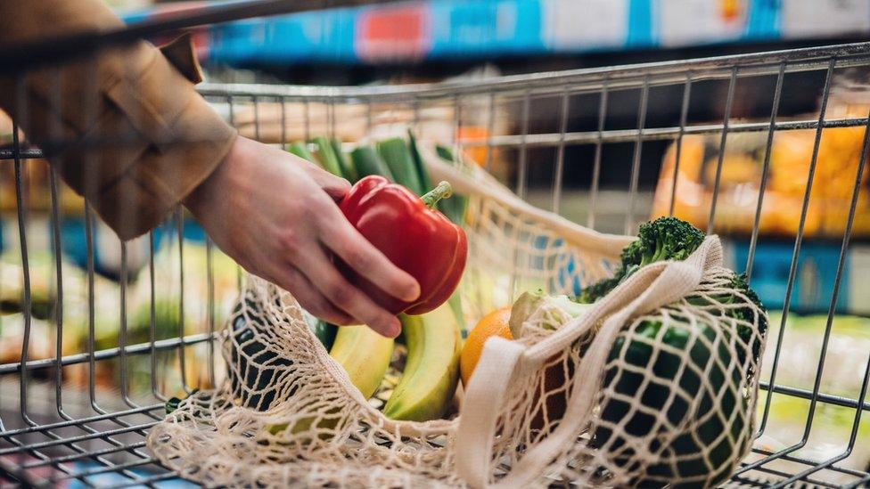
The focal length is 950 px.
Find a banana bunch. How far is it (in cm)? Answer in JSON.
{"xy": [419, 364], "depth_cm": 70.5}
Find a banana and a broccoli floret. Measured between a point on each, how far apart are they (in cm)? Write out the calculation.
Banana: at (357, 366), depth ≈ 68.4 cm
Broccoli floret: at (649, 252), depth ≈ 66.1 cm
Offset across the image ≈ 22.0 cm
Depth offset = 68.4 - 66.1 = 2.3 cm
Distance = √(offset across the image² + depth offset²) = √(22.0² + 2.3²) = 22.1 cm
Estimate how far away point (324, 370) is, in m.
0.61
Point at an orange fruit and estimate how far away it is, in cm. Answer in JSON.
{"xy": [480, 338], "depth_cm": 67.7}
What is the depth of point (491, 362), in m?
0.52
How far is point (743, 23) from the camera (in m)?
1.00
